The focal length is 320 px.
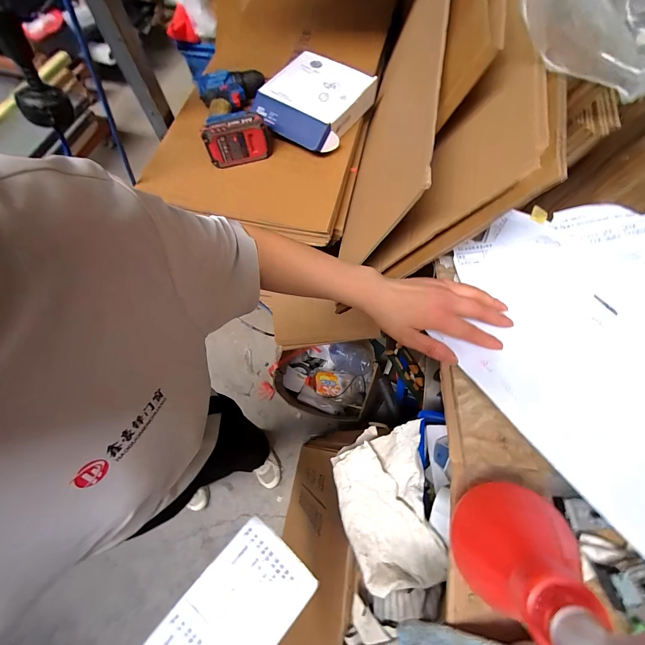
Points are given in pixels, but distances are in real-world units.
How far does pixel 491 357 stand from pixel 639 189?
363 millimetres

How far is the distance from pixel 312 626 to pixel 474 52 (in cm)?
103.1

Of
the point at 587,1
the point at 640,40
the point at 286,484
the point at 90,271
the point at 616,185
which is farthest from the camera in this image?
the point at 286,484

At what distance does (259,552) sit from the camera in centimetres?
36.0

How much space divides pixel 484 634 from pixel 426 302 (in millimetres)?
290

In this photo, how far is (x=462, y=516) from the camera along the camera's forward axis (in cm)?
29.8

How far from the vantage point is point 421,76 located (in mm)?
810

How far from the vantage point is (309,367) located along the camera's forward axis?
4.419 feet

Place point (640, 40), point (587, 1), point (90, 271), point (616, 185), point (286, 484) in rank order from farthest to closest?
point (286, 484) → point (616, 185) → point (640, 40) → point (587, 1) → point (90, 271)

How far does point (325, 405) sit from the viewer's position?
3.846ft

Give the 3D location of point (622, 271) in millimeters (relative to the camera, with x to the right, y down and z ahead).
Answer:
(372, -64, 392)

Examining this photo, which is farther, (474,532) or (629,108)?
(629,108)

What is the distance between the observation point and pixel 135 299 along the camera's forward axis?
0.726 feet

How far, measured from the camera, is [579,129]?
0.376 meters

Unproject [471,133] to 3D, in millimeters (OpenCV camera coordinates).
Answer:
(196, -249, 419)

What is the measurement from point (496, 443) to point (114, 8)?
87.6 cm

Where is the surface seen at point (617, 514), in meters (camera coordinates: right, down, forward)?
(0.274, 0.178, 0.294)

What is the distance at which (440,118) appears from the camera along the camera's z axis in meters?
0.404

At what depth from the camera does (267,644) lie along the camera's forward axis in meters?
0.329

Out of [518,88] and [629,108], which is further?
[629,108]

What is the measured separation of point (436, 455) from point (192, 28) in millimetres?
2124

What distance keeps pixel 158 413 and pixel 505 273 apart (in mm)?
423

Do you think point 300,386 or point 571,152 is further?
point 300,386
